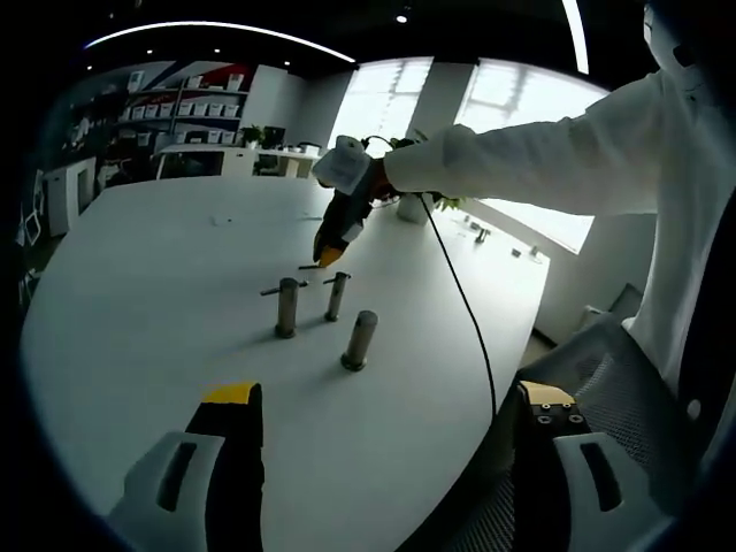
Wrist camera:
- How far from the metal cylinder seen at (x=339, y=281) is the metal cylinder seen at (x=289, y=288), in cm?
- The metal cylinder seen at (x=289, y=288) and the metal cylinder seen at (x=339, y=281) are 6.4 cm apart.
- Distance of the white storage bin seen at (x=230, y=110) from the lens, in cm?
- The camera depth at the white storage bin seen at (x=230, y=110) is 319.9 cm.
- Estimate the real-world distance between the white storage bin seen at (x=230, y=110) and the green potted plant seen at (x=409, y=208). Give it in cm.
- Between the white storage bin seen at (x=230, y=110) and the green potted plant seen at (x=409, y=208), the distance is 495.5 cm.
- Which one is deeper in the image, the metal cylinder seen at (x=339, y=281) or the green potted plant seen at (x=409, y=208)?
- Between the green potted plant seen at (x=409, y=208) and the metal cylinder seen at (x=339, y=281), the greater distance from the camera belongs to the green potted plant.
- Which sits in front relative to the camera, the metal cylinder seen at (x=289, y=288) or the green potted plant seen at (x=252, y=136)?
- When the metal cylinder seen at (x=289, y=288) and the green potted plant seen at (x=252, y=136) are compared by distance to the camera, the closer is the metal cylinder.
